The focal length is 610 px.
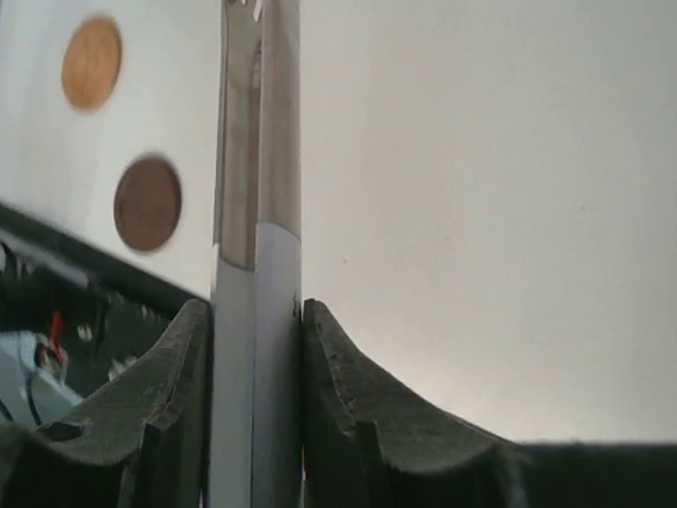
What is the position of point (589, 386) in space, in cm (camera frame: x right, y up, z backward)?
(13.1, -7.0, -34.0)

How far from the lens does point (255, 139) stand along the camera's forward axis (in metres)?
0.150

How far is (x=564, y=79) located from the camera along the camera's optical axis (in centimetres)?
34.7

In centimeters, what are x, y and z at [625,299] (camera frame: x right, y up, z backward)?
(14.6, -2.3, -33.1)

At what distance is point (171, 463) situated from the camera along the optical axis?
7.1 cm

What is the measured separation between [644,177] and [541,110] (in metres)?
0.065

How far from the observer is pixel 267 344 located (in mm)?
130

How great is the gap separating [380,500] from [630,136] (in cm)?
32.0

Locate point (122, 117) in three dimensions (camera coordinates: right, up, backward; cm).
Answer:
(-21.1, 13.3, -56.4)

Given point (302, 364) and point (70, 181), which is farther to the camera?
point (70, 181)

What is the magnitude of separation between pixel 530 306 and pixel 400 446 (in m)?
0.306

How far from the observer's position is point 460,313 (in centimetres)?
37.9

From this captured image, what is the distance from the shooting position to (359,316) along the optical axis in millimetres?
418

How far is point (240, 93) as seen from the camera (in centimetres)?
15.4

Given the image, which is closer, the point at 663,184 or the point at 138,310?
the point at 663,184

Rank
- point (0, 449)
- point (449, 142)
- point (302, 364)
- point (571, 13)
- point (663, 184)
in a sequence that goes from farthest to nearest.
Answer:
point (449, 142) → point (571, 13) → point (663, 184) → point (302, 364) → point (0, 449)

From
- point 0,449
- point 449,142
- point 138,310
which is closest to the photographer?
point 0,449

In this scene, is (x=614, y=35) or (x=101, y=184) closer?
(x=614, y=35)

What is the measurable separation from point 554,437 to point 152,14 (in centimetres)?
47.7

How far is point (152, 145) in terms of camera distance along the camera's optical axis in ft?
1.774

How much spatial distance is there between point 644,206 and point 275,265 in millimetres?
253

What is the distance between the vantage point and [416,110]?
0.395 metres

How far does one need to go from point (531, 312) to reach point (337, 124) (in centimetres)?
18.1
